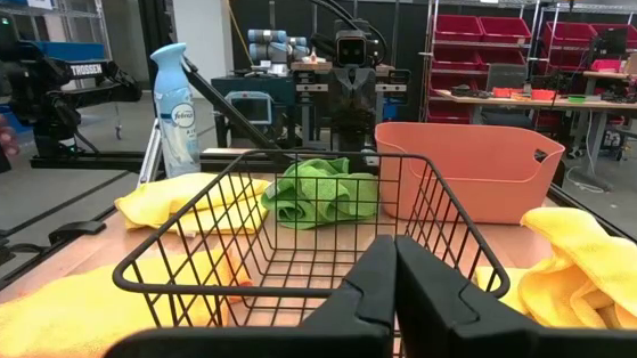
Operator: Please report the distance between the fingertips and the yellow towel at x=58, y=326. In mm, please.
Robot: About 310 mm from the yellow towel at x=58, y=326.
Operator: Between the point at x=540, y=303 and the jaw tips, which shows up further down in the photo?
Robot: The point at x=540, y=303 is further down in the photo.
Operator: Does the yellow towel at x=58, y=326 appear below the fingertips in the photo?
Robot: Yep.
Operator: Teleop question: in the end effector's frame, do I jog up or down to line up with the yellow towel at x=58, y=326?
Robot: You'd move down.
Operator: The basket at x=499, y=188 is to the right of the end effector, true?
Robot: Yep
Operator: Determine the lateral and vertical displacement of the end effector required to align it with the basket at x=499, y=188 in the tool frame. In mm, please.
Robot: Move the gripper 181 mm to the right and 129 mm down.
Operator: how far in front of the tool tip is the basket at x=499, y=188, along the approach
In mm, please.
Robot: 384 mm along the approach axis.
